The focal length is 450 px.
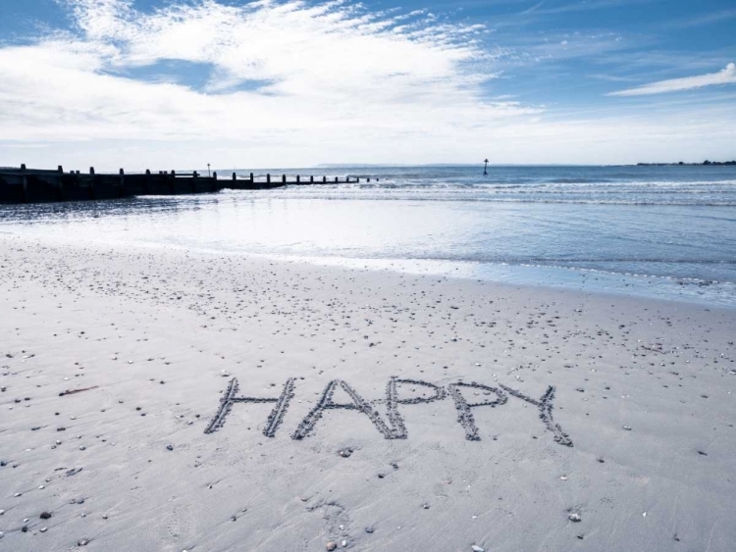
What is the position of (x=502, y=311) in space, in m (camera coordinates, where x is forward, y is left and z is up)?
(7.22, -2.17, -0.57)

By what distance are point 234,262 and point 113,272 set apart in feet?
8.61

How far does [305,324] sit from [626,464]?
425cm

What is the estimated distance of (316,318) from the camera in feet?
22.2

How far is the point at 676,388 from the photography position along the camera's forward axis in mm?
4594

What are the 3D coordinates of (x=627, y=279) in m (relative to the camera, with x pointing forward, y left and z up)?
(9.48, -5.48, -0.08)

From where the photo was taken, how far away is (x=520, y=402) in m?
4.30

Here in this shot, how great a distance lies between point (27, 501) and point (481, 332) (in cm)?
504

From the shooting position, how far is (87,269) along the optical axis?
9.95 meters

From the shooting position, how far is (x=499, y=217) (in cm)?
2105

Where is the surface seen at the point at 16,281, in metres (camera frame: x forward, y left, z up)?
(8.59, 6.73, -0.11)

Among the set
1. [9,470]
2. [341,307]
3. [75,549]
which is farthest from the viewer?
[341,307]

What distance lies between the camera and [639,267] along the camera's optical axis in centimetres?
1067

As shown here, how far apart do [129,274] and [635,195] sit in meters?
34.7

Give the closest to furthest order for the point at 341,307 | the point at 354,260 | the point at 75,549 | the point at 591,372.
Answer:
the point at 75,549
the point at 591,372
the point at 341,307
the point at 354,260

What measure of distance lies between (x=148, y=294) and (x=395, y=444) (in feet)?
19.6

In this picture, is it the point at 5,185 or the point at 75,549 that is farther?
the point at 5,185

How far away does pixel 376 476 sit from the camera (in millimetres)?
3266

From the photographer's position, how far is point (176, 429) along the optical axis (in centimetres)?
379

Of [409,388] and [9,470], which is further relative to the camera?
[409,388]

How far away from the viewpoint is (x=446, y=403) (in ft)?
14.0

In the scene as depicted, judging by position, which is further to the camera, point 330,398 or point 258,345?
point 258,345

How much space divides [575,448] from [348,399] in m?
2.00
